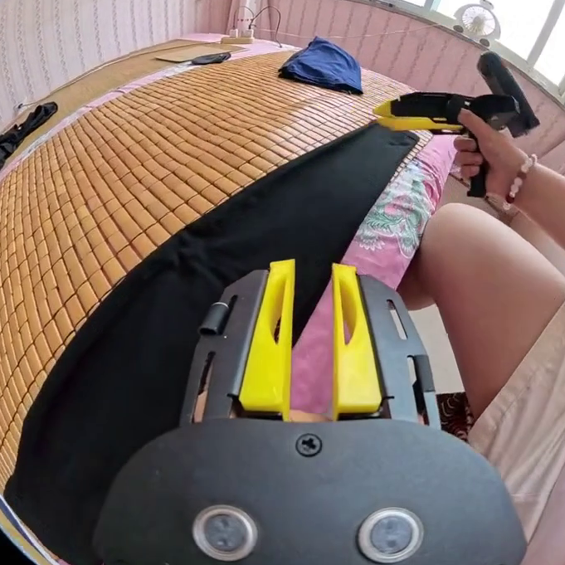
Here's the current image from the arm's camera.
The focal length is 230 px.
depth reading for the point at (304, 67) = 57.3 cm
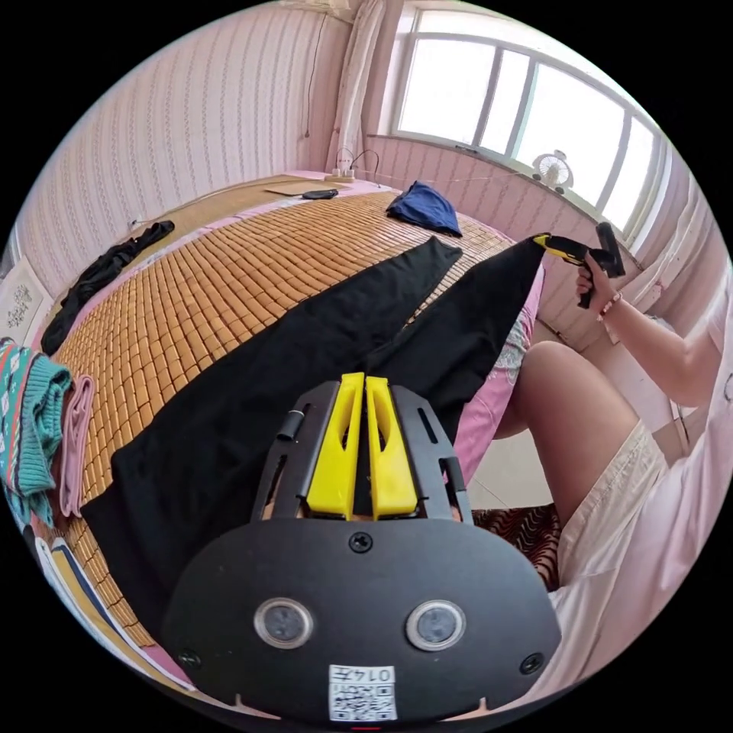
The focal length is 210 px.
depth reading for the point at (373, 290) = 39.6 cm
